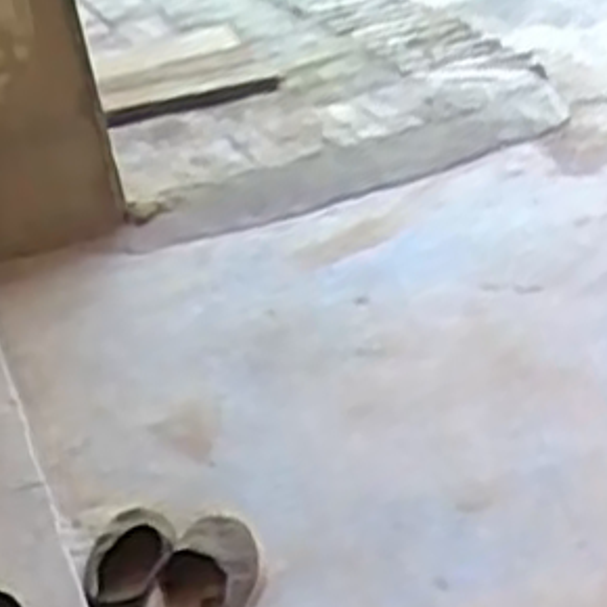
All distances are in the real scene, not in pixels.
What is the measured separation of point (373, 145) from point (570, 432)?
2.833ft

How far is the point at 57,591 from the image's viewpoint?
3.894 feet

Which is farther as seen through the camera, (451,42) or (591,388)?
(451,42)

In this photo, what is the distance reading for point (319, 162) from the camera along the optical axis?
218.9 centimetres

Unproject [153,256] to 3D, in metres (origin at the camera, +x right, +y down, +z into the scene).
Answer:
(-0.222, -0.069, 2.008)

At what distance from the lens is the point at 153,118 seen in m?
2.458

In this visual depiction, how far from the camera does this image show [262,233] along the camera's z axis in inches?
79.79

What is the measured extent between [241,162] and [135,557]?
40.75 inches

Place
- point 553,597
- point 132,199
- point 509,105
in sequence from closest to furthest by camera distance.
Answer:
point 553,597 → point 132,199 → point 509,105

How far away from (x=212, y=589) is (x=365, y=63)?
1.539 m

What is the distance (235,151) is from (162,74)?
1.610 ft

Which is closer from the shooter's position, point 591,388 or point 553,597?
point 553,597

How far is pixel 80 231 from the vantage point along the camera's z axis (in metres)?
2.074

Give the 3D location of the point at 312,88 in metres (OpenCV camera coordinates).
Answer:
(0.016, -0.386, 2.496)

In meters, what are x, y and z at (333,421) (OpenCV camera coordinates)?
(0.035, 0.135, 1.540)

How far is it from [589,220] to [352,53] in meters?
0.851

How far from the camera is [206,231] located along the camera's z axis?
204.2cm

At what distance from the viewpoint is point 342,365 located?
1.664 metres

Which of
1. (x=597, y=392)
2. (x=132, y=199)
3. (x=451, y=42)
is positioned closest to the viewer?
(x=597, y=392)

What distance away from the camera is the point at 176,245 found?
6.612ft

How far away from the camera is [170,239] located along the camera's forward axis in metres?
2.041

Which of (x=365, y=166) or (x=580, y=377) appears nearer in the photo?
(x=580, y=377)

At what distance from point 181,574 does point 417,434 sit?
14.43 inches
